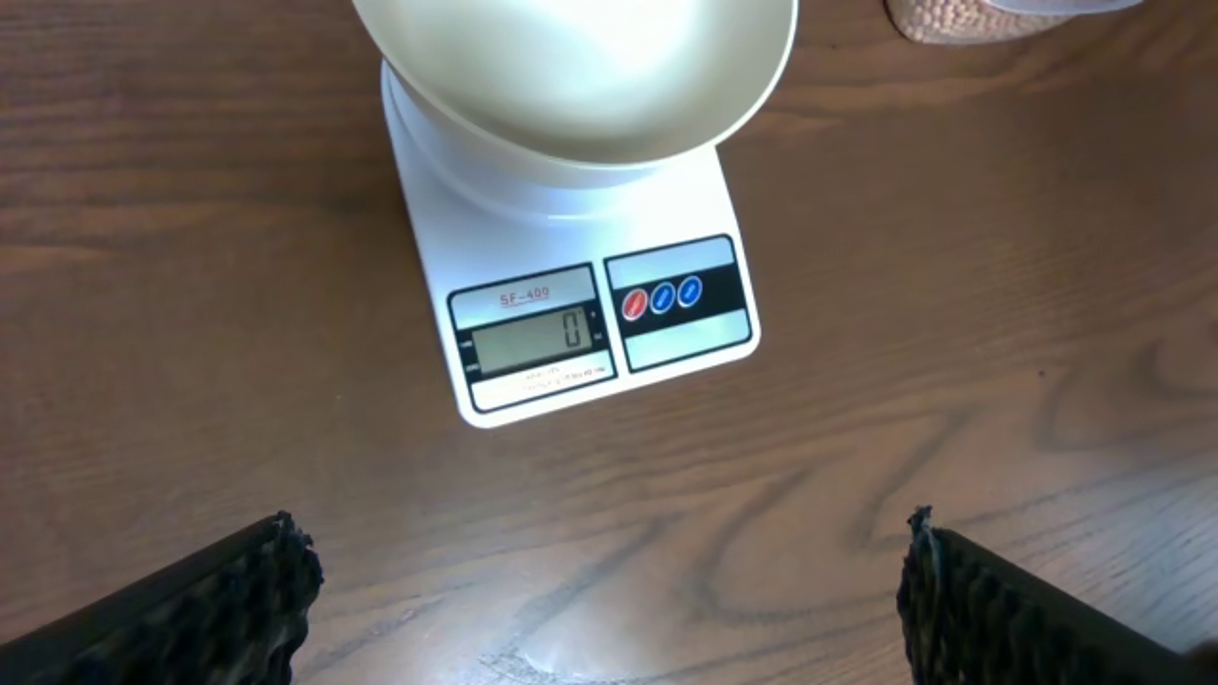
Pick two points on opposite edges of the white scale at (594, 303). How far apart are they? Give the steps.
True size: about 15.0 cm
Edges: (418, 252), (721, 176)
Size in the image = sqrt((721 - 418)^2 + (252 - 176)^2) = 312 px
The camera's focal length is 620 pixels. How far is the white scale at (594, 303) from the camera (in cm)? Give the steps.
Depth = focal length * true size / size in the image = 620 * 15.0 / 312 = 29.8 cm
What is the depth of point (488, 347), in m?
0.273
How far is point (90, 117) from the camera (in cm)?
26.1
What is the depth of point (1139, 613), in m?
0.368
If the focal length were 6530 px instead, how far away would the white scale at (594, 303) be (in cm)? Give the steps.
Depth = focal length * true size / size in the image = 6530 * 15.0 / 312 = 313.9 cm
